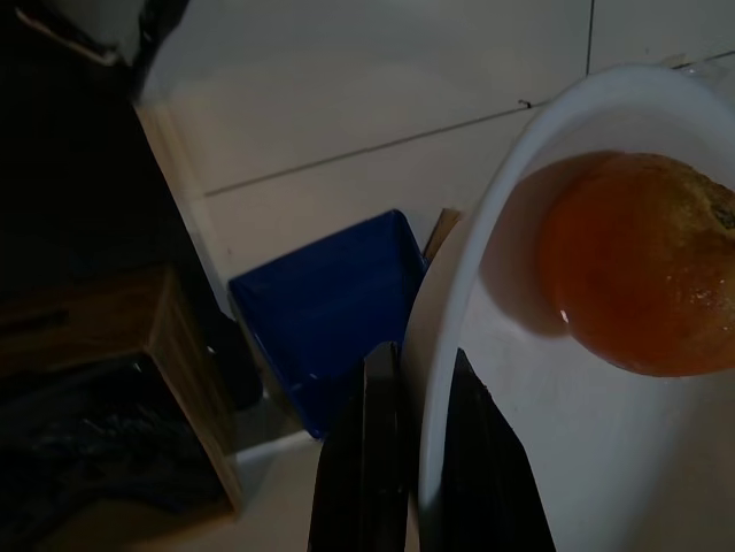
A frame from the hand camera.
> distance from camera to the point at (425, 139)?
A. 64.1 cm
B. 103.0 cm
A. 64.1 cm
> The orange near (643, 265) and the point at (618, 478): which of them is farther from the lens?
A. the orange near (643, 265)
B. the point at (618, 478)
B. the point at (618, 478)
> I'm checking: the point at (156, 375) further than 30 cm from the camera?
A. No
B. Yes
B. Yes
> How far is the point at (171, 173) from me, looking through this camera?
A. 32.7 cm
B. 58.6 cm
B. 58.6 cm
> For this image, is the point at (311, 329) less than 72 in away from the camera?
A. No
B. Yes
B. Yes
